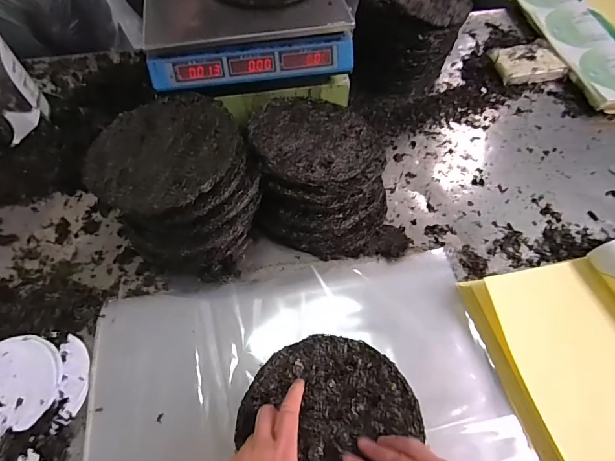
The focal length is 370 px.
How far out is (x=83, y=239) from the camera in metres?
0.609

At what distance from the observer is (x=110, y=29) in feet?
3.223

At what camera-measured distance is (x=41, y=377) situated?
19.09 inches

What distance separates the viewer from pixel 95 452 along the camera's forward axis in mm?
445

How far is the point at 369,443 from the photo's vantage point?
38.9cm

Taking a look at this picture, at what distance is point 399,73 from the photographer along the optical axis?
76.1cm

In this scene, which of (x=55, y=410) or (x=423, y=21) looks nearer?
(x=55, y=410)

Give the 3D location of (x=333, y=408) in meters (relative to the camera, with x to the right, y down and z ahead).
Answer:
(0.030, 0.202, 0.421)

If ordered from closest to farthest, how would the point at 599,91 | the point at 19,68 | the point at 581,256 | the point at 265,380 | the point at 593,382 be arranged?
the point at 265,380, the point at 593,382, the point at 581,256, the point at 19,68, the point at 599,91

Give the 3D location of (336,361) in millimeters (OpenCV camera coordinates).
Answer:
(35, 156, 439)

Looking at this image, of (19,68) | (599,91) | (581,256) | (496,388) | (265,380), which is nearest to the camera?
(265,380)

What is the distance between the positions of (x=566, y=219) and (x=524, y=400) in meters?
0.338

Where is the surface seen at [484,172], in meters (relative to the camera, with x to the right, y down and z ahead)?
(0.331, -0.108, 0.690)

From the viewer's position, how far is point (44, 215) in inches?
24.94

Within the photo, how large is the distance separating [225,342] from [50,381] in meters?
0.235

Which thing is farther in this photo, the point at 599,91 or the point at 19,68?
the point at 599,91

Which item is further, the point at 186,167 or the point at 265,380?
the point at 186,167

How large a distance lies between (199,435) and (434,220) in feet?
1.552

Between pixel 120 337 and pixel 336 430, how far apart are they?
31.7cm

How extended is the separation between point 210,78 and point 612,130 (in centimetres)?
81.7

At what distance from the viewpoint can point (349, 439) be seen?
0.406 meters

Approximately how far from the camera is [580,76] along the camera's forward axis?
81.6 cm

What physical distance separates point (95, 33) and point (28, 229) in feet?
1.993
